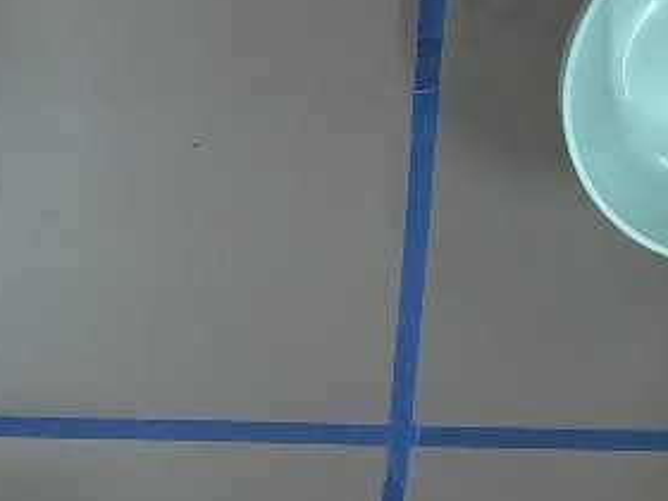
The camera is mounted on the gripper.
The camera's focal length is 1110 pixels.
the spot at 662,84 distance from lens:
0.453 metres
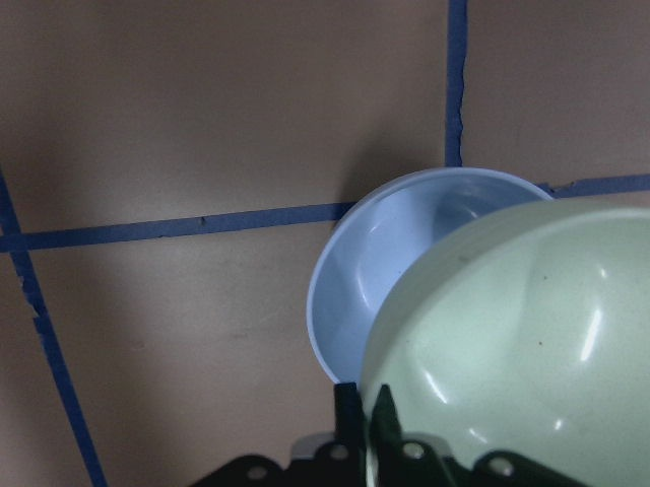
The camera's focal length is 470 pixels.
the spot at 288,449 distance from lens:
0.323 metres
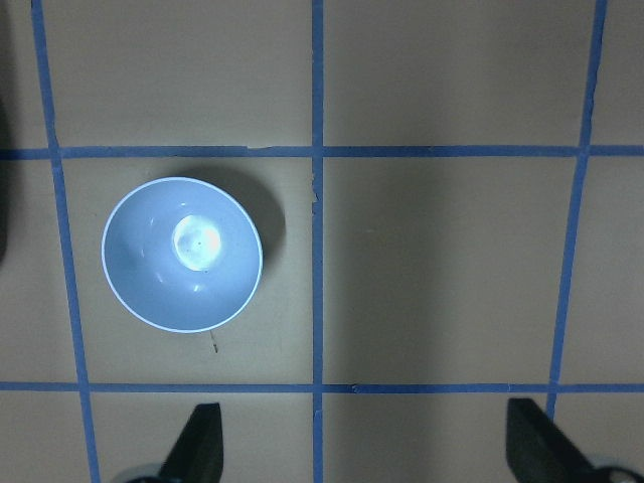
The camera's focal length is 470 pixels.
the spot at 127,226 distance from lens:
0.407 metres
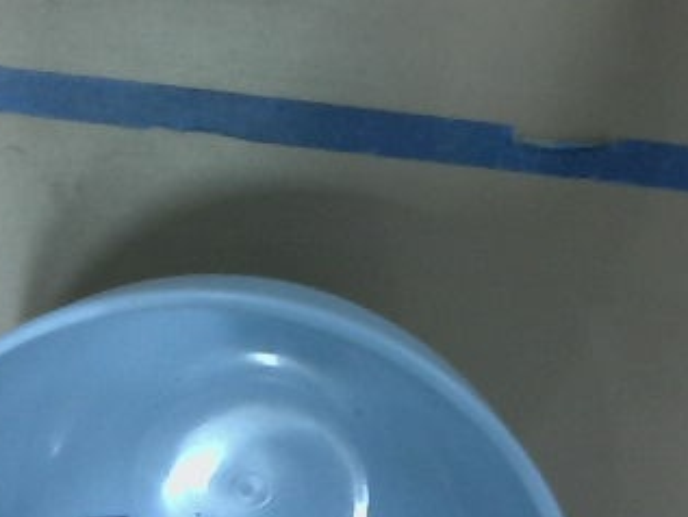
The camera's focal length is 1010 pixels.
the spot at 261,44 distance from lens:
0.206 metres
